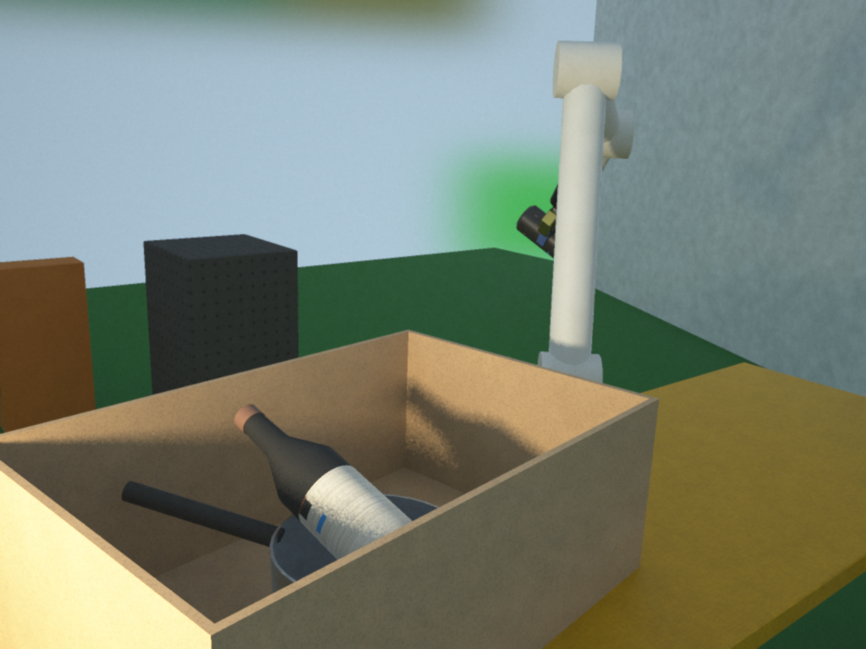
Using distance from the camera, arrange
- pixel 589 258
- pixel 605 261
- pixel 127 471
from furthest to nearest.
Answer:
pixel 605 261 > pixel 589 258 > pixel 127 471

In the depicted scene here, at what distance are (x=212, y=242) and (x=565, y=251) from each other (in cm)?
205.2

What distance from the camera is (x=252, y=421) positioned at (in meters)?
0.867

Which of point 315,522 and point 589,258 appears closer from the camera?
point 315,522

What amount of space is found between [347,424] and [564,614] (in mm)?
404

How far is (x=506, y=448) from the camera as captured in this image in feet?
3.512

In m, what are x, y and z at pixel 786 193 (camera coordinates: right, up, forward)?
(1.659, 0.616, 3.694)

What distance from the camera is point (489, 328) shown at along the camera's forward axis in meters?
4.426

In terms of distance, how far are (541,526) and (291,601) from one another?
1.022ft

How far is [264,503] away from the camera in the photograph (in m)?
1.012

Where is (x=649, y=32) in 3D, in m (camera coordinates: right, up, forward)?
(1.315, 1.771, 4.776)

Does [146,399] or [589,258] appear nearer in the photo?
[146,399]

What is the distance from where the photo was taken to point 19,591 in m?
0.699

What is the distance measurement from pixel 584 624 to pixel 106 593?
1.670 feet

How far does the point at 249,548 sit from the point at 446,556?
16.23 inches

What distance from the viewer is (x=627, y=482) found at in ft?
2.938

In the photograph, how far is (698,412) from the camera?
1.496 meters

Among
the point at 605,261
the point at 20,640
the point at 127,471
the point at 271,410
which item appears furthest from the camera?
the point at 605,261

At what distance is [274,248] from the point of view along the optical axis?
9.384 ft

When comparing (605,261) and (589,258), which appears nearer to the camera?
(589,258)

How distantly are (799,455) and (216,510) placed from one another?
981mm

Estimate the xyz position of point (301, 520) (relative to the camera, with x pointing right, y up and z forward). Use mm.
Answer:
(-132, -196, 790)

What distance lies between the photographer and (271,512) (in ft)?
3.359
